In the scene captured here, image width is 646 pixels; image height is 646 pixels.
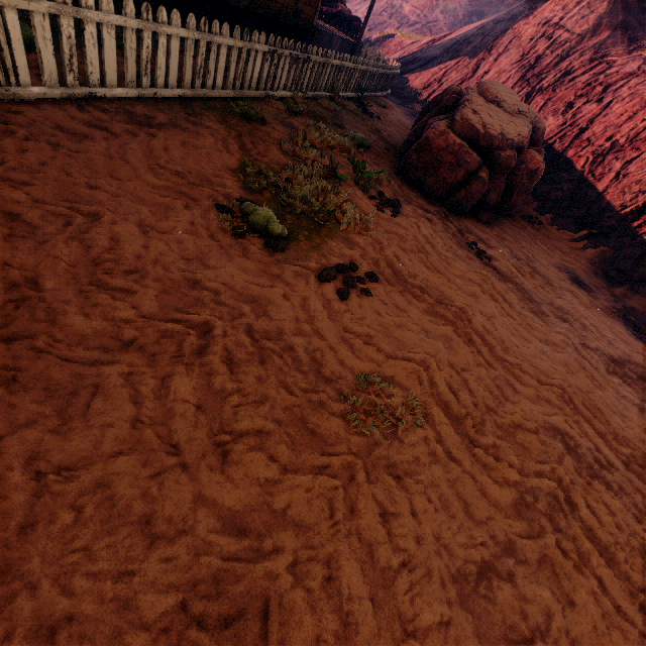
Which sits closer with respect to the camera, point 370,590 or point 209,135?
point 370,590

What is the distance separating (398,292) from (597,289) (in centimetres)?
599

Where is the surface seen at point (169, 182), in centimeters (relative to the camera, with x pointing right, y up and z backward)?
(-163, 149, -341)

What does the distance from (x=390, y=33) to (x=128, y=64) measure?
26511 millimetres

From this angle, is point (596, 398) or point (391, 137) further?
point (391, 137)

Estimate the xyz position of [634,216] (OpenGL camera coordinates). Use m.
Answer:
(7.81, 2.67, -8.10)

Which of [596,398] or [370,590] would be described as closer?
[370,590]

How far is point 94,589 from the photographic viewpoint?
1.31m

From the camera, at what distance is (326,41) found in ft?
38.2

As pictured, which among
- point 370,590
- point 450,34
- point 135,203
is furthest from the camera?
point 450,34

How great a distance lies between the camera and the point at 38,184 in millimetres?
2682

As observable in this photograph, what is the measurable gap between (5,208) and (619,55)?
17.1m

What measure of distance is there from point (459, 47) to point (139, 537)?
20961mm

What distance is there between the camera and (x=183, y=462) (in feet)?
5.70

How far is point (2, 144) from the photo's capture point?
2.82 metres

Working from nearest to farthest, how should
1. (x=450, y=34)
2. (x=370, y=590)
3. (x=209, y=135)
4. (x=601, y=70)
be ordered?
(x=370, y=590) < (x=209, y=135) < (x=601, y=70) < (x=450, y=34)

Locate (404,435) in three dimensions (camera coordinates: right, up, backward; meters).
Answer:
(0.61, -0.84, -2.41)

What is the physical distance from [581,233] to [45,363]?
10.8 m

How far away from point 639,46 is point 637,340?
1225 cm

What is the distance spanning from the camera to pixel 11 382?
167cm

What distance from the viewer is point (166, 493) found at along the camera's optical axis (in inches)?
63.6

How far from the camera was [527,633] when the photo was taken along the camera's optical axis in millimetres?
1828

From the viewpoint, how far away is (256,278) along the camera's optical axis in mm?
2949
